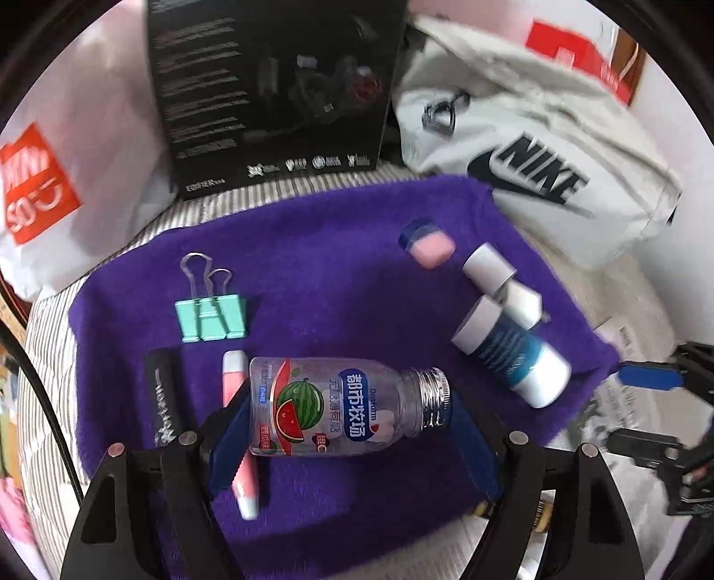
Input: Depth to the spot at (278, 509), please.
Output: I'd estimate 10.8 cm.
Input: Quick one: the spot at (562, 293) or the spot at (554, 190), which is farther out from the camera?
Output: The spot at (554, 190) is the farther one.
Input: Please tell me the depth of the spot at (118, 318) as seen from the camera.
Output: Around 13.7 cm.
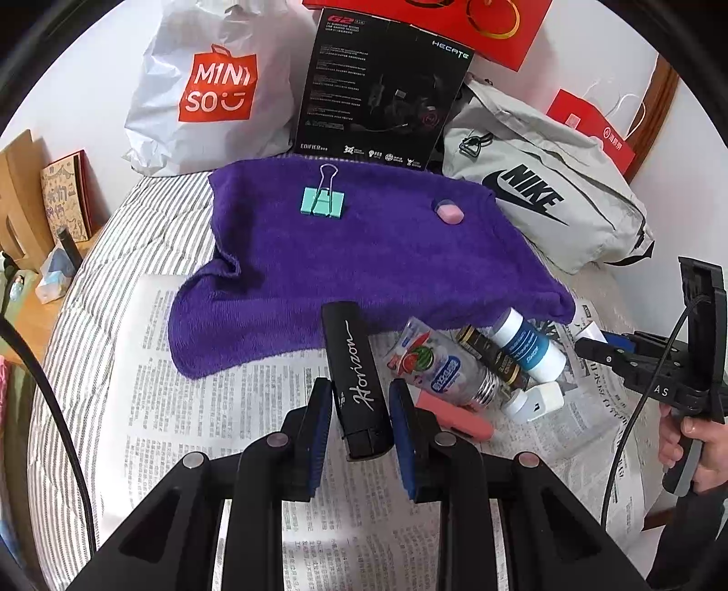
Input: Depth to the spot at (151, 282), please.
Output: I'd estimate 18.6 cm.
Input: Quick one: the spot at (243, 328) or the spot at (510, 237), which is farther out from the camera?
Output: The spot at (510, 237) is the farther one.
Input: Please tell me the depth of the spot at (201, 100) as seen from the camera.
Output: Around 19.5 cm.
